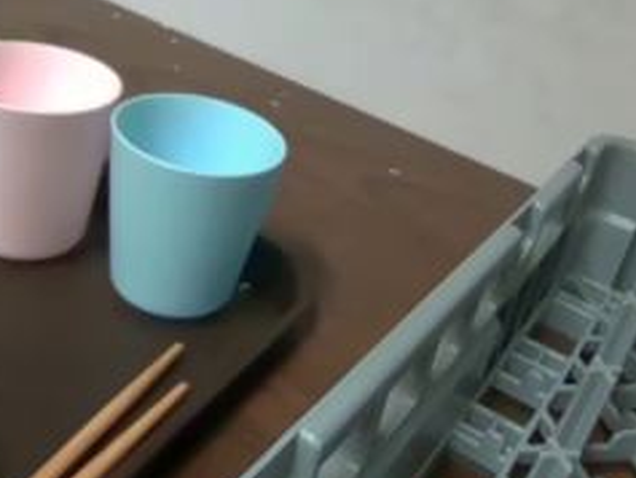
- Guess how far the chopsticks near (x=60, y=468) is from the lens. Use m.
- About 0.308 m
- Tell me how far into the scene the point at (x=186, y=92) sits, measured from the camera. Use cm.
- About 63.3 cm
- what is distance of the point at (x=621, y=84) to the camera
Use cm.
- About 57.4 cm
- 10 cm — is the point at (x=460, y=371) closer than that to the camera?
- No
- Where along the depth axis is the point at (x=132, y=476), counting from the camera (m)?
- About 0.313 m
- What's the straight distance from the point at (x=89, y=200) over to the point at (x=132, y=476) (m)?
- About 0.146 m
